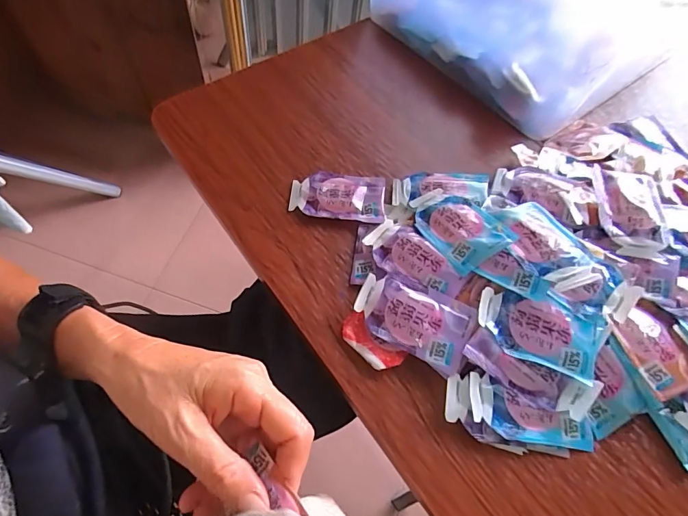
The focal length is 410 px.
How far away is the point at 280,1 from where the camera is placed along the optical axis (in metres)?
0.681

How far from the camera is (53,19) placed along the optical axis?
79.5 cm

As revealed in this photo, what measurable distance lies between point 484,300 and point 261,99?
275 mm

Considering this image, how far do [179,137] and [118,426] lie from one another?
10.32 inches

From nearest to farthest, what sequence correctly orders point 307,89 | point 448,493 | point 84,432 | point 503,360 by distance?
point 448,493 < point 503,360 < point 84,432 < point 307,89

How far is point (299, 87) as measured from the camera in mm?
404

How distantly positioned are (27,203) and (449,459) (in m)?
0.898

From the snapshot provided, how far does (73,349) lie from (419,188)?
0.277m

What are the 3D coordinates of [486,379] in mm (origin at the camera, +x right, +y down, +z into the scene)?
(90, 78, 271)

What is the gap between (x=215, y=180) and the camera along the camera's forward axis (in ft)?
1.100

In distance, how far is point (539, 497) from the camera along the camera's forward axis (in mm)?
254

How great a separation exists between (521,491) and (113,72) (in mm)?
1053

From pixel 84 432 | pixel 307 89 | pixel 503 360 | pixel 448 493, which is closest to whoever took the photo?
pixel 448 493

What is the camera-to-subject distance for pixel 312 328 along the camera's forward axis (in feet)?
0.934

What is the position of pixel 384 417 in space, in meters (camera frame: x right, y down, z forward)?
(0.025, 0.102, 0.263)

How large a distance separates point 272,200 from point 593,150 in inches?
11.09

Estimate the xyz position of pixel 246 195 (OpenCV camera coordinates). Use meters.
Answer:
(-0.083, -0.053, 0.334)

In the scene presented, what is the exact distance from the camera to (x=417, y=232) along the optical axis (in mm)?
319

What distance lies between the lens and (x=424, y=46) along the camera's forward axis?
43.3 centimetres

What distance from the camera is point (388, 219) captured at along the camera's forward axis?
0.335 meters

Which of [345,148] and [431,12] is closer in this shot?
[345,148]

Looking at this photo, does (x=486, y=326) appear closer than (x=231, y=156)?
Yes
